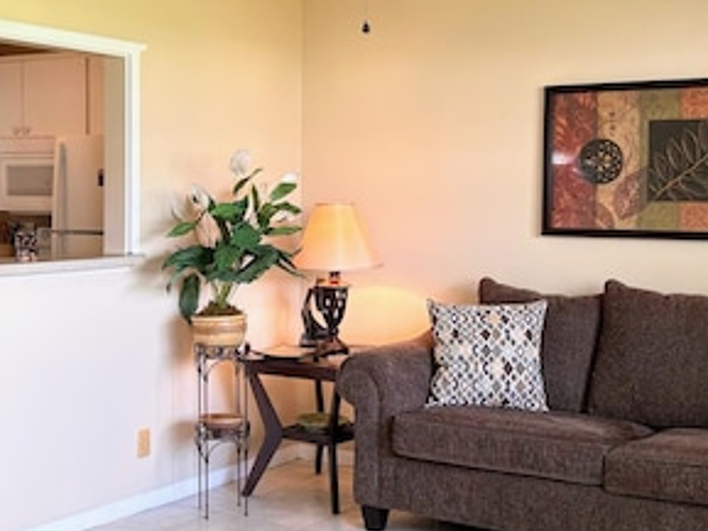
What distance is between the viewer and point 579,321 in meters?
4.86

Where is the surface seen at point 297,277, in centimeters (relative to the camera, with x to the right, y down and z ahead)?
(-29, 6, 588)

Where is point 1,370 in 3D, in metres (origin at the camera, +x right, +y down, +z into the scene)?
(-1.31, 0.39, 4.30)

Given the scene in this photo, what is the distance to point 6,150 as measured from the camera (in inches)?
233

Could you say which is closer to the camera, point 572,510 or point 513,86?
point 572,510

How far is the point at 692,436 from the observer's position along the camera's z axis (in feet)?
13.9

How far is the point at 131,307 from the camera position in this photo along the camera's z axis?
192 inches

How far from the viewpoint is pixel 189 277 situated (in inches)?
198

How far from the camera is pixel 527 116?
5.26 m

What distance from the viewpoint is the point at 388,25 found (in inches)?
222

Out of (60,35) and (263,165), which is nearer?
(60,35)

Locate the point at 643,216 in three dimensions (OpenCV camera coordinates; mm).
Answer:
(1250, -214, 4975)

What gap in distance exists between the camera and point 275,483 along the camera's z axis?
5483 millimetres

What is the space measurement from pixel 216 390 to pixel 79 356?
0.93 m

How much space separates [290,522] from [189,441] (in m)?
0.68

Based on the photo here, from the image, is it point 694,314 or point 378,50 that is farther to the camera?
point 378,50

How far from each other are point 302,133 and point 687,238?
2.06 meters

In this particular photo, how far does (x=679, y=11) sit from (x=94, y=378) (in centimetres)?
290

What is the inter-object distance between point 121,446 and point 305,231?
1247 millimetres

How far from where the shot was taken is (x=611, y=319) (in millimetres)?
4800

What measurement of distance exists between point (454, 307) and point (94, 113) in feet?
7.14
